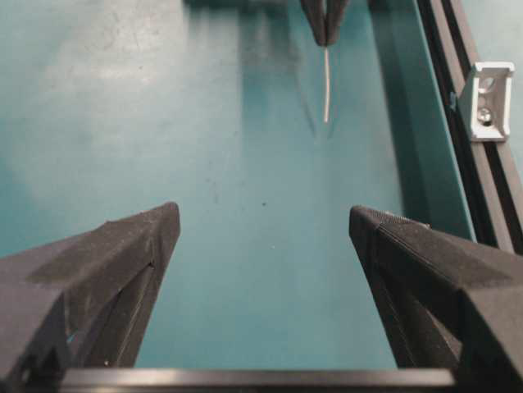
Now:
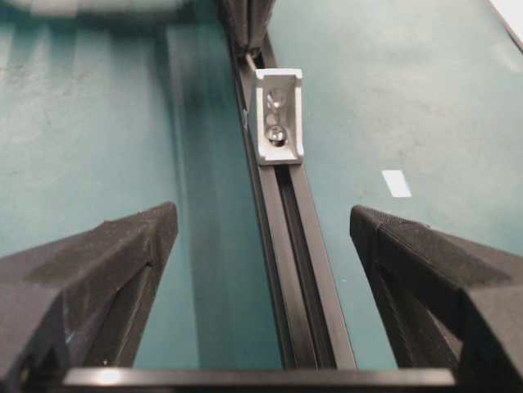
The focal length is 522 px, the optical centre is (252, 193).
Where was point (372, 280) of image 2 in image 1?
on the gripper
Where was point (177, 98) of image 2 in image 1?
[379, 76]
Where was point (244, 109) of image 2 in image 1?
[452, 91]
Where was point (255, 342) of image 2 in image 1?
hidden
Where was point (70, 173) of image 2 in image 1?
[300, 139]
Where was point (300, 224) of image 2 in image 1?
[507, 191]
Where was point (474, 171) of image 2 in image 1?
out of view
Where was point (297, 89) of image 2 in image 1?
[508, 79]
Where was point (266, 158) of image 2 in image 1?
[477, 136]
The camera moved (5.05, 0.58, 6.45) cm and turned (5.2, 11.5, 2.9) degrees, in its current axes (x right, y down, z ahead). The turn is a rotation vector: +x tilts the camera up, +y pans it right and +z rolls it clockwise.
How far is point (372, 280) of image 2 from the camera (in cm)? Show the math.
In image 1: it moves with the camera, so can't triangulate
Estimated depth ≈ 14.3 cm
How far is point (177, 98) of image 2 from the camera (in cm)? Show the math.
In image 1: (379, 76)
Lens distortion: small
Corrected for the turn = (379, 76) rotated by (-5.2, -11.5, -2.9) degrees = (266, 124)
Shift in x = 266 - 177 = 89 px
Pixels from centre = 266 - 252 = 14 px
Depth = (focal length * move right - pixels from centre * move ahead) / shift = (522 * 5.05 - 14 * 6.45) / 89 = (2636.1 - 90.3) / 89 = 2545.8 / 89 = 28.6 cm
